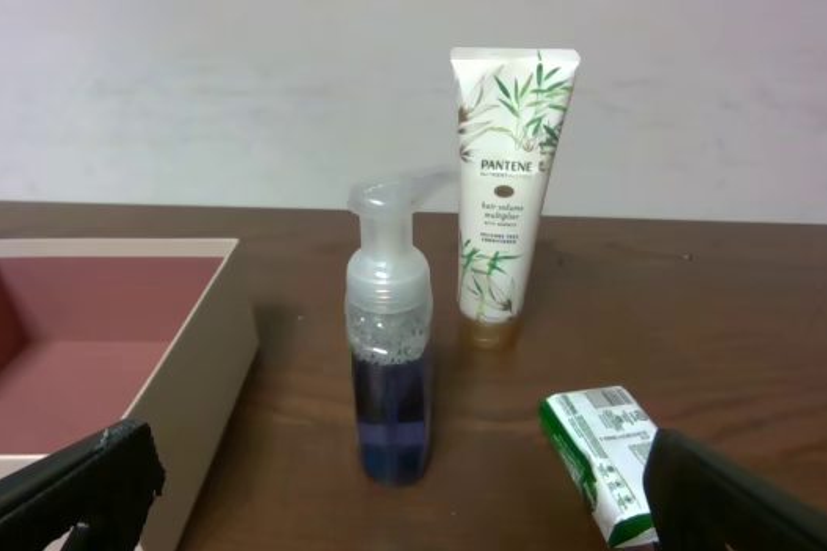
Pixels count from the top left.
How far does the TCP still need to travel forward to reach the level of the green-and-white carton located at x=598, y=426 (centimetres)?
15.5
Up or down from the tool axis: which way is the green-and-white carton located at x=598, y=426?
down
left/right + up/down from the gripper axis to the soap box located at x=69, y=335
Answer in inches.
10.0 left and 5.2 down
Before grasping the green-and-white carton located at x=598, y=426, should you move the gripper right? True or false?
true
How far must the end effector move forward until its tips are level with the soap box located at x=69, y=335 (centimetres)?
26.7
